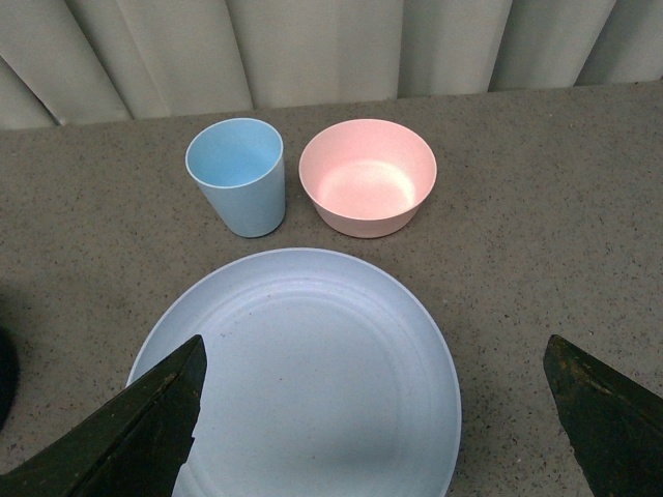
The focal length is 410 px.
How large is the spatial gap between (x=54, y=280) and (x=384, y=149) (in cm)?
32.1

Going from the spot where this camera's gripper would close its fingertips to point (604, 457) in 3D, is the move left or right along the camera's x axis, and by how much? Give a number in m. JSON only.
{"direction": "right", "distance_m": 0.045}

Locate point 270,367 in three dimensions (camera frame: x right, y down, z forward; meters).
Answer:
(-0.045, 0.083, 0.300)

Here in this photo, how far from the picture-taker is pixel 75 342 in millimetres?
327

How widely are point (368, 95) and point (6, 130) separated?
0.42 m

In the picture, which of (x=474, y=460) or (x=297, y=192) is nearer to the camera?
(x=474, y=460)

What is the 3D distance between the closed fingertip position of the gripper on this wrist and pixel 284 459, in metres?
0.20

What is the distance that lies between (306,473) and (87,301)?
23.1 centimetres

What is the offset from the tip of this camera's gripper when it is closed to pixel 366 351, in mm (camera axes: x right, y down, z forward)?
(17, 49, 202)

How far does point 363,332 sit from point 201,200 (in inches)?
8.17

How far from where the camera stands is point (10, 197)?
41.6 centimetres

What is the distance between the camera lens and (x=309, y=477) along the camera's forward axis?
0.26 metres

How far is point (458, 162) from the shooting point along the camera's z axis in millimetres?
413

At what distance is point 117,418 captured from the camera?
0.233 feet

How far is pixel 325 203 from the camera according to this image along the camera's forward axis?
0.39 meters

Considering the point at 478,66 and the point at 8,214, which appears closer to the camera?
the point at 8,214

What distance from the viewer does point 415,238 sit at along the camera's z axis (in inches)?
14.32

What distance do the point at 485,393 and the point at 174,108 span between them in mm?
423

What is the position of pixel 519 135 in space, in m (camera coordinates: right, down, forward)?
(0.197, -0.125, 0.431)

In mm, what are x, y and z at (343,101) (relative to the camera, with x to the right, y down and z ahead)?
(13, -173, 469)

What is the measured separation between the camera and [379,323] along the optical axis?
1.016ft

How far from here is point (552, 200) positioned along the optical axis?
38.1 centimetres

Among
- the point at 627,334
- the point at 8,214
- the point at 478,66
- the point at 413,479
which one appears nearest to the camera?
the point at 413,479

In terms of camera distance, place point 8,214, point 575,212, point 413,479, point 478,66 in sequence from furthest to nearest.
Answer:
1. point 478,66
2. point 8,214
3. point 575,212
4. point 413,479

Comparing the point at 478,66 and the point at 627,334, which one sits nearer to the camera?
the point at 627,334

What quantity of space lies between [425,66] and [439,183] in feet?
0.51

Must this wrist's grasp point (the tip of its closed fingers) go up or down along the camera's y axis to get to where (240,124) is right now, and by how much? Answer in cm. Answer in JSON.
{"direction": "up", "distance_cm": 13.0}
